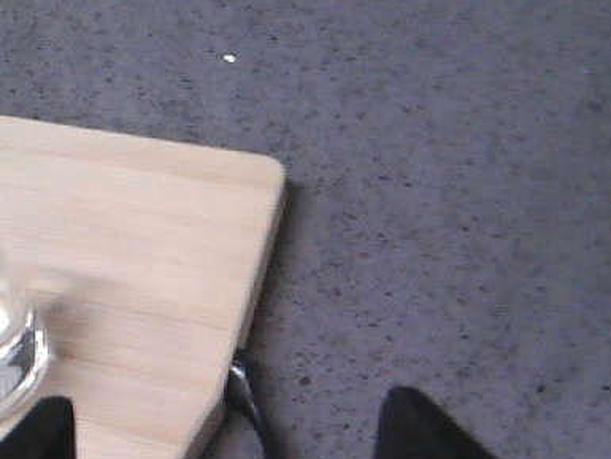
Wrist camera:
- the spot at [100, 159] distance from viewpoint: 28.6cm
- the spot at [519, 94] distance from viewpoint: 33.8cm
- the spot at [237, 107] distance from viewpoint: 33.2cm
